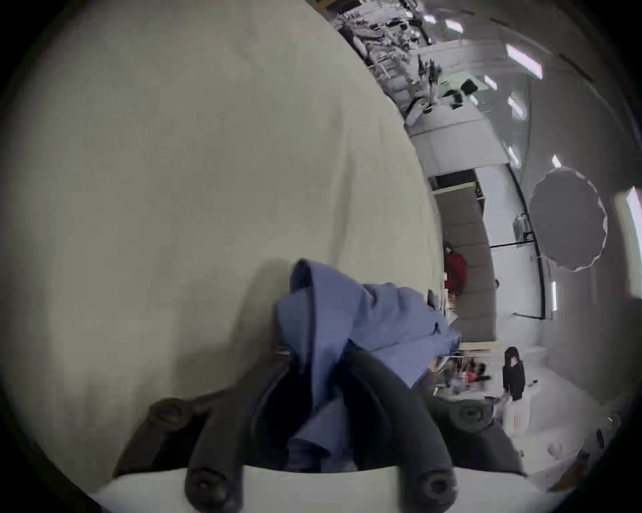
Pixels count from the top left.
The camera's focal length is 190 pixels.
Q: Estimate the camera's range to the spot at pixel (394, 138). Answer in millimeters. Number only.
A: 428
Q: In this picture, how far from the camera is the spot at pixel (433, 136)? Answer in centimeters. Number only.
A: 246.3
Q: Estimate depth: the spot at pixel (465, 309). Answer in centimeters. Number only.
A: 94.2
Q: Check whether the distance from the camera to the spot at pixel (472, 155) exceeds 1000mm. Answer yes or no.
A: Yes.
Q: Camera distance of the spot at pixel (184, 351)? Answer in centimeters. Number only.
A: 5.5
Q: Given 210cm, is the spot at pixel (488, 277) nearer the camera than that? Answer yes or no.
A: Yes.
